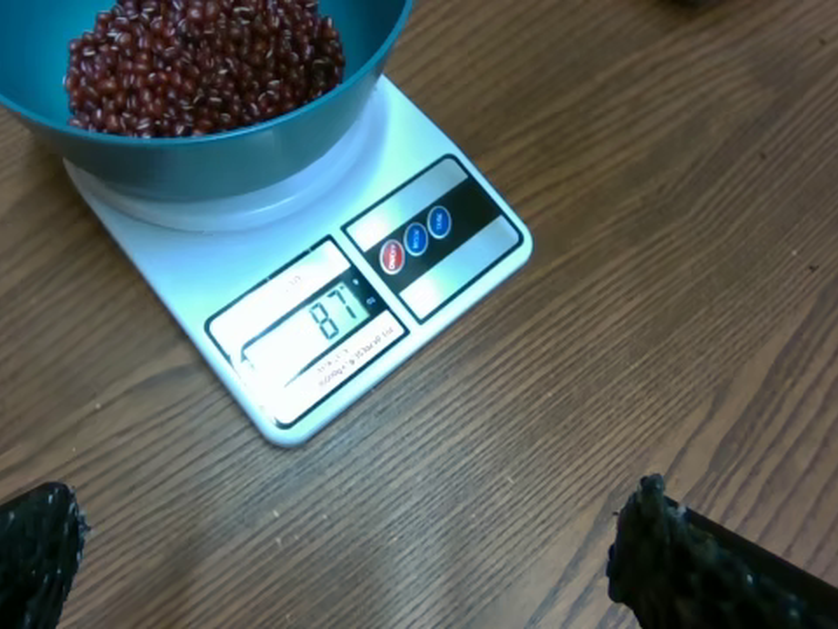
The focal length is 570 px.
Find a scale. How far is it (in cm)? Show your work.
Position in the image: (311, 273)
Opposite edges: (172, 313), (426, 119)
Size in pixels = sqrt((426 - 172)**2 + (313 - 119)**2) = 320 px
Physical size ~ 14.9 cm
Distance from the camera = focal length * physical size / size in pixels = 570 * 14.9 / 320 = 26.5 cm
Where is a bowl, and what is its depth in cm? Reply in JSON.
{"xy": [4, 37], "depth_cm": 21.1}
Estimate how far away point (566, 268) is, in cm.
27.5
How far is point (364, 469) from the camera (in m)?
0.235
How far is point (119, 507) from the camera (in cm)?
22.3
